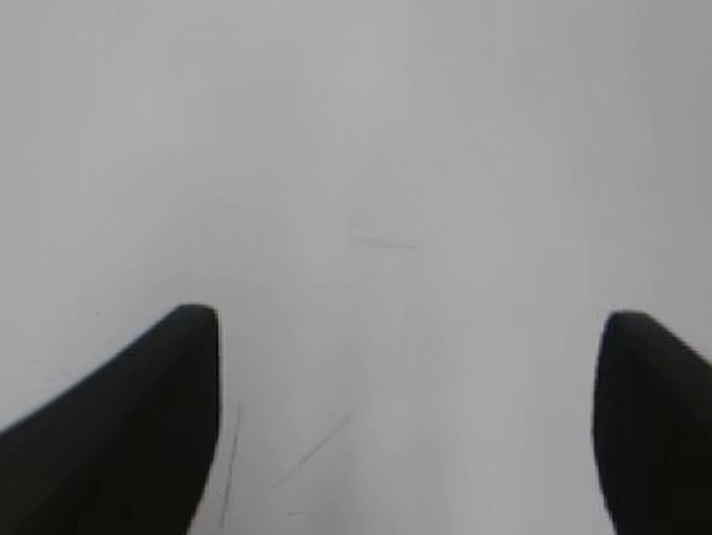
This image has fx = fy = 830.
real distance the surface at (x=494, y=31) to the surface at (x=14, y=466) (centimetres) = 43.3
deeper object, the surface at (x=49, y=449) vs the surface at (x=276, y=90) = surface at (x=276, y=90)
direct distance the surface at (x=313, y=129)–the surface at (x=49, y=449) (centimetres) = 35.4
camera-to-surface at (x=274, y=270) distance (centimetres) = 38.2
depth of the surface at (x=313, y=129) (centimetres) = 42.4
